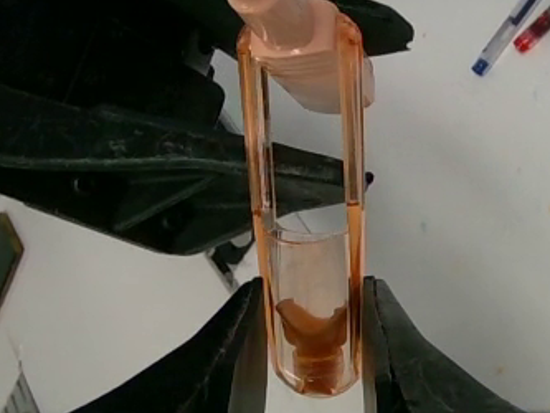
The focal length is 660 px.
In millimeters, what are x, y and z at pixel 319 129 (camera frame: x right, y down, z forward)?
(32, -55, 466)

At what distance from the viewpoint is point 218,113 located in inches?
8.86

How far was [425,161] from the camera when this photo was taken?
1.329ft

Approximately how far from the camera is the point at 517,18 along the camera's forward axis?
1.162ft

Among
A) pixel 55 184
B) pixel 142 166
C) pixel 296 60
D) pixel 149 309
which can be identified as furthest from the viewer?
pixel 149 309

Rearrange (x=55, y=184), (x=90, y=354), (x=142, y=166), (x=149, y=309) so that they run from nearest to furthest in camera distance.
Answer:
(x=142, y=166), (x=55, y=184), (x=149, y=309), (x=90, y=354)

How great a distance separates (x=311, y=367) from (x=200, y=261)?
1.461 ft

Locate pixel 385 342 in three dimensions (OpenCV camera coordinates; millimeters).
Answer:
(17, 21, 102)

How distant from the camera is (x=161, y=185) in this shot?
185 millimetres

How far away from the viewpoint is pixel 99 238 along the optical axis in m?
0.716

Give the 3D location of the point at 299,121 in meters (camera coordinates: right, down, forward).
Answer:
(0.019, -0.062, 0.481)

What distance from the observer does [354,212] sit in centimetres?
13.9

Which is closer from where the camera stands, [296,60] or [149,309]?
[296,60]

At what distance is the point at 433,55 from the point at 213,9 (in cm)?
25.4

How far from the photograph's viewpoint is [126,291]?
0.676 meters

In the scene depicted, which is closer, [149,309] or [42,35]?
[42,35]

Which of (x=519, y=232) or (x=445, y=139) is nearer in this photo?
(x=519, y=232)

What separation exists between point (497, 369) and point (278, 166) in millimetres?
275

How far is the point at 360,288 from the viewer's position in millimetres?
141

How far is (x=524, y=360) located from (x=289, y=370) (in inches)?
10.07

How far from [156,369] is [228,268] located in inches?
18.03

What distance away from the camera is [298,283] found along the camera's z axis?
14.1cm
